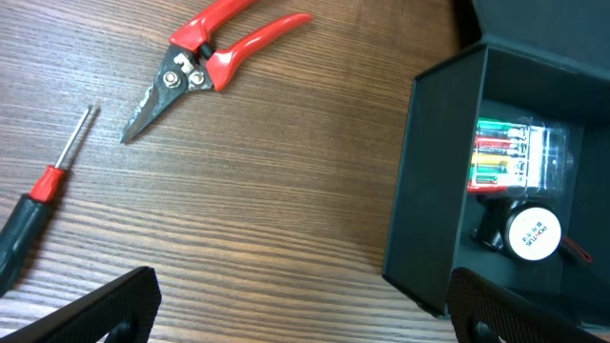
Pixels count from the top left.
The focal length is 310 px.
which side of the image does the screwdriver at (32, 211) need to move toward to line up with the gripper?
=> right
To head to the screwdriver at (32, 211), should the box at (532, 72) move down or up in the image?
=> down
left or right: gripper position relative to the box at (532, 72) in the image?
=> left
right or left: where does the pliers at (185, 76) have to go to get to the screwdriver at (32, 211)?
=> left
